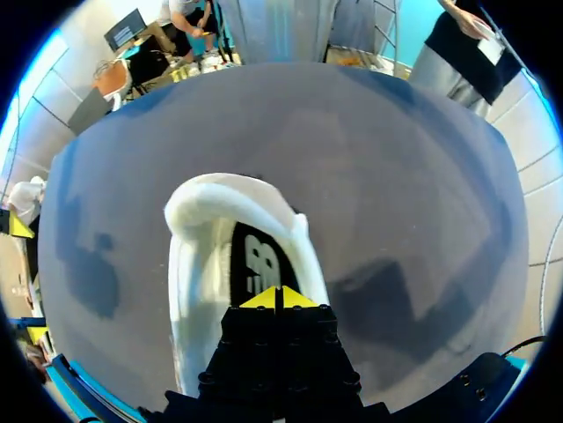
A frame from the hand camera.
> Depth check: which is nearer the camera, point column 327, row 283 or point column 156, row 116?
Point column 327, row 283, I think.
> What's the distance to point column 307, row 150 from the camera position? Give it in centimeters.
Approximately 19.4 cm.
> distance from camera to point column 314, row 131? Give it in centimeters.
Around 19.9 cm.
